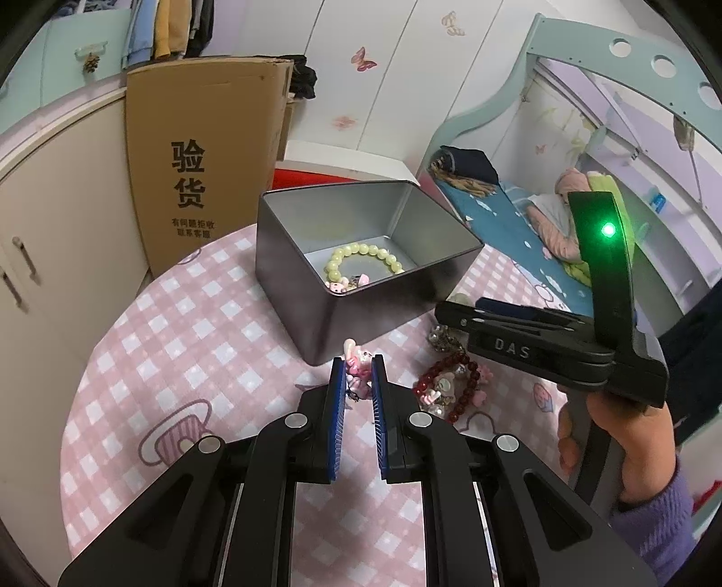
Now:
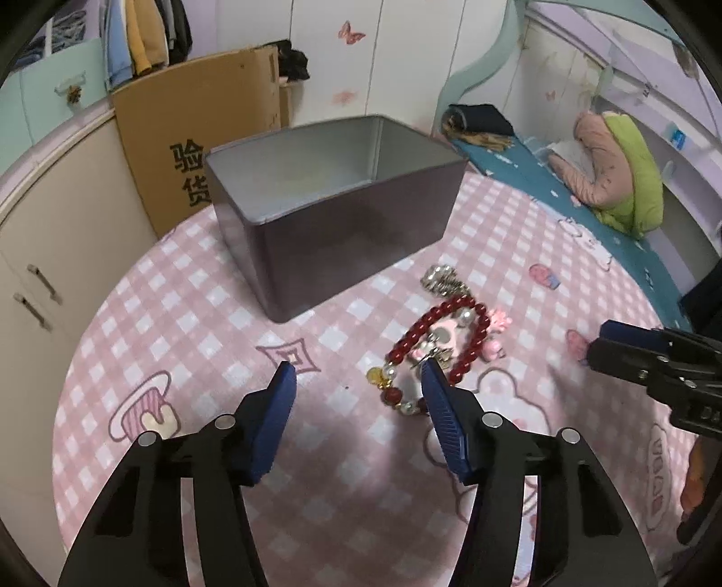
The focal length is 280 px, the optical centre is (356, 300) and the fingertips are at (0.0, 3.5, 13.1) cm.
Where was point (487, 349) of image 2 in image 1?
[475, 398]
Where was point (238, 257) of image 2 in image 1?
[272, 295]
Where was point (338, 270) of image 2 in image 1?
[366, 325]
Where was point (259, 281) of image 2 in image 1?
[310, 330]
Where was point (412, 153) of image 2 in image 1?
[432, 223]
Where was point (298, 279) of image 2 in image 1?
[338, 331]
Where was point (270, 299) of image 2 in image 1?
[313, 345]
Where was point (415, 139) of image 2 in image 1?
[440, 213]
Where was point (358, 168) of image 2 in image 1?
[380, 225]
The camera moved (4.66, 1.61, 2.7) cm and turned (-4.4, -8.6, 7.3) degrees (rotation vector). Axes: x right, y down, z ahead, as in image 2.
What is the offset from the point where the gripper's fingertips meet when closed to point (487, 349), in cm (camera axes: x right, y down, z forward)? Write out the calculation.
Same point in image 1: (475, 398)
Lens distortion: too large to triangulate
Depth ≈ 14.1 cm
Right of the camera ≈ 7.2 cm
Down from the camera ≈ 2.7 cm
Offset = (right, down, depth) - fingertips = (7.2, 2.7, 14.1) - (0.0, 3.5, 13.1) = (7.2, -0.8, 1.0) cm
Would the fingertips close on that exact spot? no
